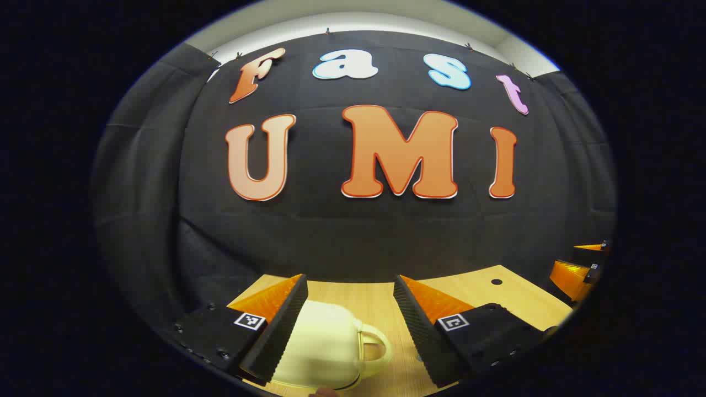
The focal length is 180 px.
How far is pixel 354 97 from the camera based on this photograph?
46.0 cm

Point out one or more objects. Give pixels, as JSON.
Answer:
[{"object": "closed cream suitcase", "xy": [322, 347]}]

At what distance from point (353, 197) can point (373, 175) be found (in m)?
0.094

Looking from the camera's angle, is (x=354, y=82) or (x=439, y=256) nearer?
(x=354, y=82)

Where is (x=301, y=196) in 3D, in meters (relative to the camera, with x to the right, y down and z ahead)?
(-0.157, -0.022, 0.533)

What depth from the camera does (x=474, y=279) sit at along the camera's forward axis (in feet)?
1.789

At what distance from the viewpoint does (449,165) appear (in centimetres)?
47.8

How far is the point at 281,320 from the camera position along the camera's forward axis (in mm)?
73

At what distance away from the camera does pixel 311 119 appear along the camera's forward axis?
1.575ft

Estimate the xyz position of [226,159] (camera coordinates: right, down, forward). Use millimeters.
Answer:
(-451, -177, 504)

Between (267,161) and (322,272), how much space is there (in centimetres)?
48.8

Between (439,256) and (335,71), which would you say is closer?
(335,71)

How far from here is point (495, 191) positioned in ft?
1.565

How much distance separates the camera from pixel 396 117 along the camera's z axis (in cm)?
46.4

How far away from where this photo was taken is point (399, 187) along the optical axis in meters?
0.502

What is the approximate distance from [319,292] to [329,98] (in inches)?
30.76

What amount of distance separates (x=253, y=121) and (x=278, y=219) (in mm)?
399
